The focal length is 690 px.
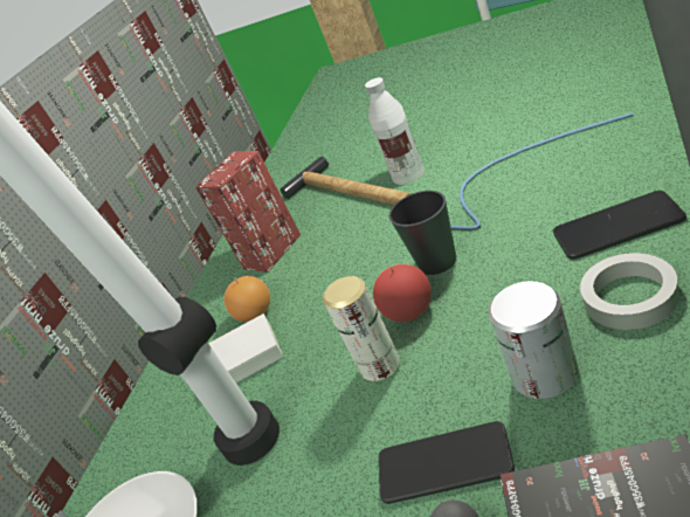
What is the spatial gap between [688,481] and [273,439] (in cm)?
45.6

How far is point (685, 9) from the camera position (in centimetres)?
69.6

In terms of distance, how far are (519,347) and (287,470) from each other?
1.003 ft

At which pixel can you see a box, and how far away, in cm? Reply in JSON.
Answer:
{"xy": [249, 211], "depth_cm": 110.3}

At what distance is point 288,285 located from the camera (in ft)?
3.586

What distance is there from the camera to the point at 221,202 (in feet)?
3.539

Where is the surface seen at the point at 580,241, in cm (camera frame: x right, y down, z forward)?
(31.0, -2.2, 90.2)

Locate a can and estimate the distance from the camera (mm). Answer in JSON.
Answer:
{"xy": [361, 328], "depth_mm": 798}

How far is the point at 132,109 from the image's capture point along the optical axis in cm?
152.3

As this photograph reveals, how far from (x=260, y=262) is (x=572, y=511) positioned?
2.254 feet

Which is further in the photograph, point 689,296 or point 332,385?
point 332,385

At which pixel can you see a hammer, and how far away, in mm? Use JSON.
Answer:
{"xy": [338, 185], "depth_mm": 1249}

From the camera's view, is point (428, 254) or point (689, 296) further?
point (428, 254)

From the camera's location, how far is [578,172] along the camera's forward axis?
104.0cm

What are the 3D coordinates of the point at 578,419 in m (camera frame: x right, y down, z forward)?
(0.239, 0.165, 0.702)

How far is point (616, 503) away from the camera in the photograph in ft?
1.846

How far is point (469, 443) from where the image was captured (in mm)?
718

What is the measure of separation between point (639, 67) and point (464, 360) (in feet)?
2.359

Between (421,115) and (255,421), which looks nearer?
(255,421)

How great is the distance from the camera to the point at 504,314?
701mm
